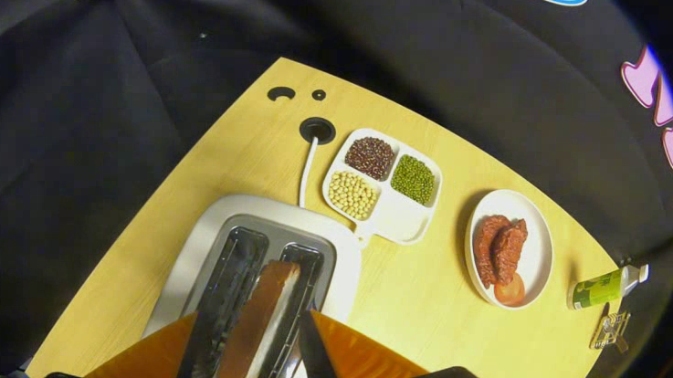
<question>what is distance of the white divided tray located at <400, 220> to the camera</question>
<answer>15.7 inches</answer>
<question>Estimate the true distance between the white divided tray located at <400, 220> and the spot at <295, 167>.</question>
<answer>6.7 inches</answer>
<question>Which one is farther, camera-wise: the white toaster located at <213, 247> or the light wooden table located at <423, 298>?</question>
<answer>the light wooden table</answer>
